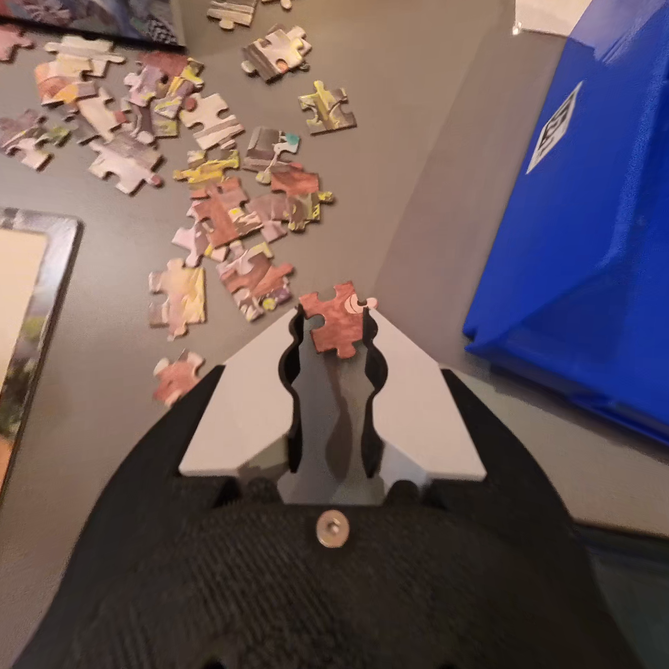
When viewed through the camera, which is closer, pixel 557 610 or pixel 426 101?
pixel 557 610

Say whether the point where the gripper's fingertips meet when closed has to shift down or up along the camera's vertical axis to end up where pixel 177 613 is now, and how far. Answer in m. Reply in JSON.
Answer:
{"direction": "down", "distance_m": 0.055}

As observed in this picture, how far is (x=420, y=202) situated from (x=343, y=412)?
0.15m

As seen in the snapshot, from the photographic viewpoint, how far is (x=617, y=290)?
189mm

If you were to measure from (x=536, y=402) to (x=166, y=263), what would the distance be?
0.24 meters

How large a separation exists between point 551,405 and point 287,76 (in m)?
0.28

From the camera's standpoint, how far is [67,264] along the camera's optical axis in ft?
0.54

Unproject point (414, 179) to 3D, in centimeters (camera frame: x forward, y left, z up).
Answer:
(19.4, -5.5, 10.7)

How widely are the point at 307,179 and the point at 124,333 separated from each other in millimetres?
147

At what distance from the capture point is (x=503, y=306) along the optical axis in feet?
0.43

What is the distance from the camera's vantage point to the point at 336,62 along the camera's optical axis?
0.21 m

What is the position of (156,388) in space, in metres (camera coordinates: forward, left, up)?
(0.158, 0.100, -0.030)

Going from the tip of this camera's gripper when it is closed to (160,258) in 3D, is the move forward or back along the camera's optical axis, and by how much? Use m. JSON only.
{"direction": "forward", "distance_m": 0.018}

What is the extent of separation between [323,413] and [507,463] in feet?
0.36

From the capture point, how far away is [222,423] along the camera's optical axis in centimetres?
7.4

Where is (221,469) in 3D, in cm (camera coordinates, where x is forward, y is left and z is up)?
(6.3, 2.5, -3.0)

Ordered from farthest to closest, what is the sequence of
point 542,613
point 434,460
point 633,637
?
point 633,637, point 434,460, point 542,613

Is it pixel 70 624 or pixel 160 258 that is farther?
pixel 160 258

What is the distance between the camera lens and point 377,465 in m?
0.08

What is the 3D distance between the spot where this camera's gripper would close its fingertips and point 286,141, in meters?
0.13

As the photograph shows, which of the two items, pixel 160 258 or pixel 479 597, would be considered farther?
pixel 160 258

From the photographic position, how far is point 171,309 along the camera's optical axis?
0.17 meters

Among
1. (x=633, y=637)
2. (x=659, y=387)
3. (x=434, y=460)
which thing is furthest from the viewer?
(x=659, y=387)

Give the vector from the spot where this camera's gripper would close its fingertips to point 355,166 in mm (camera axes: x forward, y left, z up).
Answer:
(40, -15, 101)

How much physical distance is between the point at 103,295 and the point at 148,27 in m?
0.18

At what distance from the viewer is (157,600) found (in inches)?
1.65

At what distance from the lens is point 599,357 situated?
18.0 cm
